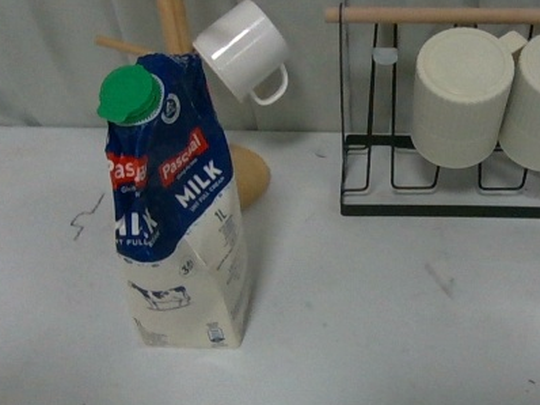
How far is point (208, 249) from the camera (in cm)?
34.6
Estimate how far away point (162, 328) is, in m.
0.35
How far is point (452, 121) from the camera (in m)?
0.42
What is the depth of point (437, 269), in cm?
45.8
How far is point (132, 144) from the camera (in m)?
0.29
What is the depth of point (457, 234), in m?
0.50
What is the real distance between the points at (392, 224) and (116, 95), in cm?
29.6
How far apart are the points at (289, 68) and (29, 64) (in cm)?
28.2
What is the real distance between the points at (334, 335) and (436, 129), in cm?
18.5
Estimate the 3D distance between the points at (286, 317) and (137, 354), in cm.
11.7
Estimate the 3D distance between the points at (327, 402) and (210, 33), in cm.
33.1
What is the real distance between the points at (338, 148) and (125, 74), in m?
0.33
